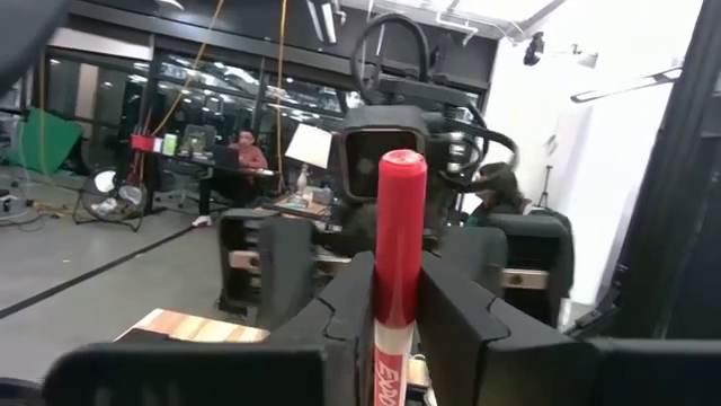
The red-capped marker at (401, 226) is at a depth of 8.4 centimetres.
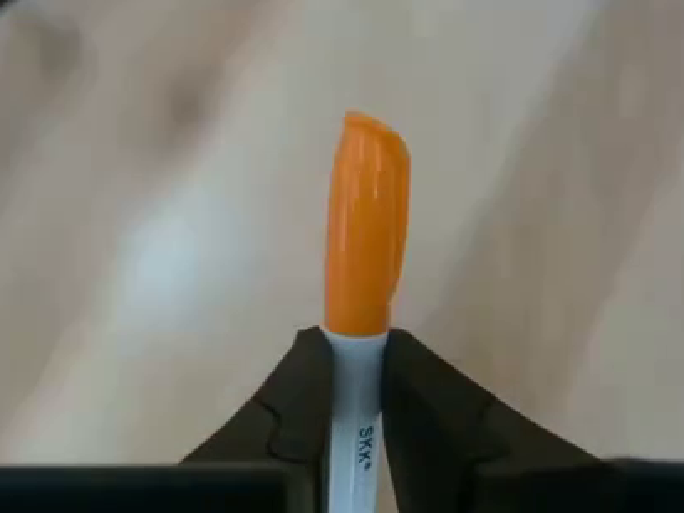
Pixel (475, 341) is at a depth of 16.0 centimetres.
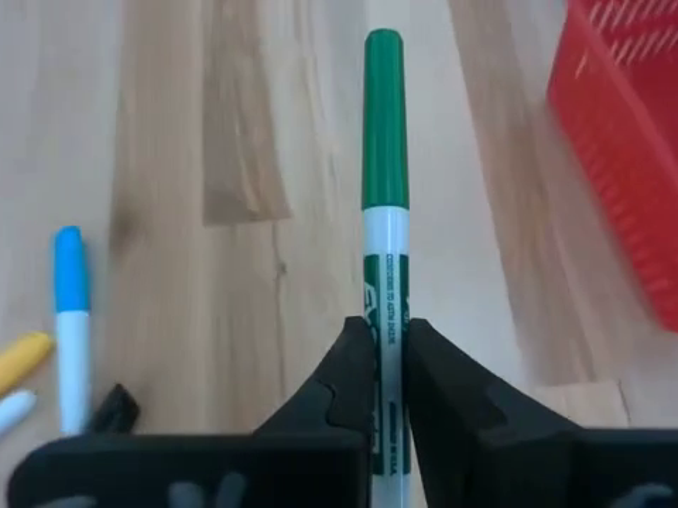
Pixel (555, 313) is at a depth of 19.6 centimetres.
